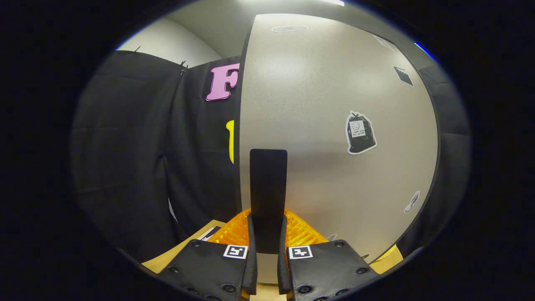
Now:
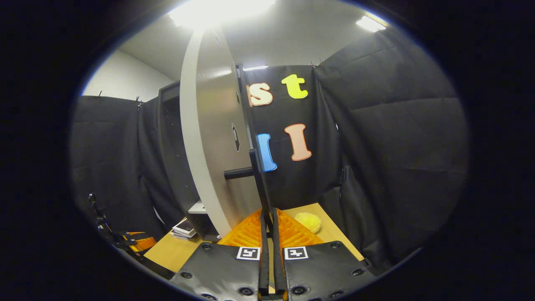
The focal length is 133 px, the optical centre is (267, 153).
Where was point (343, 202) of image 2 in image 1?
hidden
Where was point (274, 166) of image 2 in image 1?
hidden
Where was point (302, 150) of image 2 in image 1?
hidden
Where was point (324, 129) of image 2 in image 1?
hidden
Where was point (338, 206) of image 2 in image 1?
hidden
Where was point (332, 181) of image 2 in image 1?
hidden
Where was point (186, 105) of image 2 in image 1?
moved
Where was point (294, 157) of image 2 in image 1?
hidden
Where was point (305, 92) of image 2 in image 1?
hidden
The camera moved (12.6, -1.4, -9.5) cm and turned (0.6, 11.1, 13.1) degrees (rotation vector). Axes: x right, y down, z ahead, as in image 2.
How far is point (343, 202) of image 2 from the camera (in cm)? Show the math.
In image 1: hidden, so can't triangulate
Depth ≈ 88.0 cm
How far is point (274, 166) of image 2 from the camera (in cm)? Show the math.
In image 1: hidden, so can't triangulate
Depth ≈ 96.6 cm
